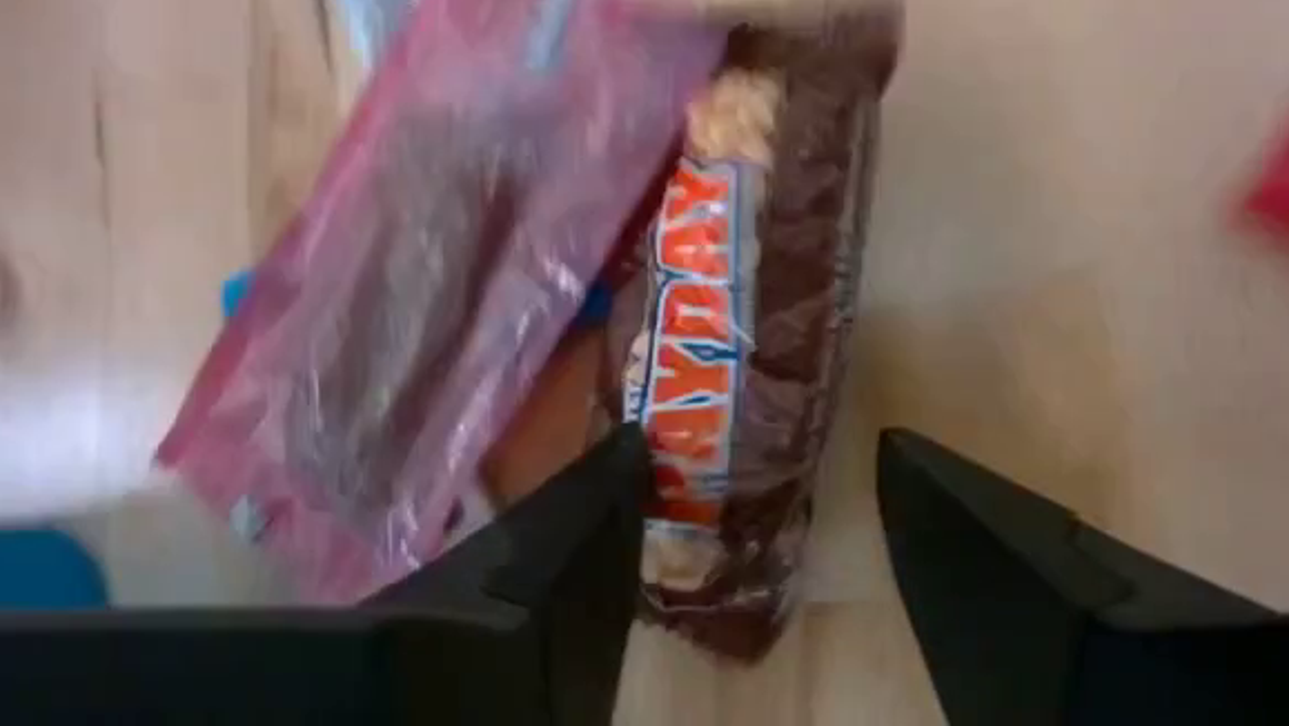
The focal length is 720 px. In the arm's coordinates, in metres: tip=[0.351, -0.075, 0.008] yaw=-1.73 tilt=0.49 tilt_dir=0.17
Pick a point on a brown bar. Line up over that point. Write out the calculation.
Brown bar: pixel (746, 306)
Where the gripper would land: (765, 457)
Error right in the image ≈ -0.002 m
Error up in the image ≈ 0.022 m
Image right, in the arm's axes = (cos(yaw), sin(yaw)) = (cos(-1.73), sin(-1.73)) = (-0.159, -0.987)
Image up, in the arm's axes = (-sin(yaw), cos(yaw)) = (0.987, -0.159)
Move = error right · image right + error up · image up = -0.002 · (-0.159, -0.987) + 0.022 · (0.987, -0.159) = (0.022, -0.002) m
New position = tip + move = (0.351, -0.075) + (0.022, -0.002) = (0.373, -0.077) m
Distance to move = √(0.022² + (-0.002)²) = 0.022 m
Lined up before the move (within 0.02 m)? 0.022 ≥ 0.02, so no
